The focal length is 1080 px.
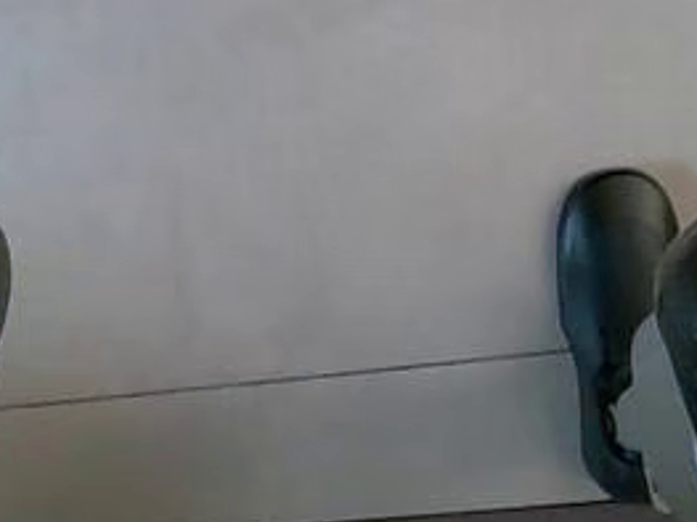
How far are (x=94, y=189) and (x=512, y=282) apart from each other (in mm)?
252

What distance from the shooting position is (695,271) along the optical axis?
9.9cm

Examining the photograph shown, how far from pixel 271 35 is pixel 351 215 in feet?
0.372

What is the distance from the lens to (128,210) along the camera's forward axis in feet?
2.104

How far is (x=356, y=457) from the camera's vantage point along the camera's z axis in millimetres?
671

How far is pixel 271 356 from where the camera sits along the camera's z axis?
0.653 meters

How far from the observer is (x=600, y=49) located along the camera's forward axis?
60.4cm

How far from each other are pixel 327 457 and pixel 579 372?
6.26 inches

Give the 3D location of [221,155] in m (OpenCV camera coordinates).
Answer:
(-0.075, -0.062, 0.625)

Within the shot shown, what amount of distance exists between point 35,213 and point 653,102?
36.6 centimetres

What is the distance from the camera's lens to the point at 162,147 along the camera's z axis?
2.056 feet

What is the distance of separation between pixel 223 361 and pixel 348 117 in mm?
166

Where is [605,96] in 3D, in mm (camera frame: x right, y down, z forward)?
(142, -92, 608)

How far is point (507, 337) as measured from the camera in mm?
641

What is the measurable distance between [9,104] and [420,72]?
24.2cm

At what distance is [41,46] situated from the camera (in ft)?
2.020

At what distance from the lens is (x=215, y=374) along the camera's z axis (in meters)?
0.654

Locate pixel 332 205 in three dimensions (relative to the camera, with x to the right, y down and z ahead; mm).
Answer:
(-10, -33, 631)
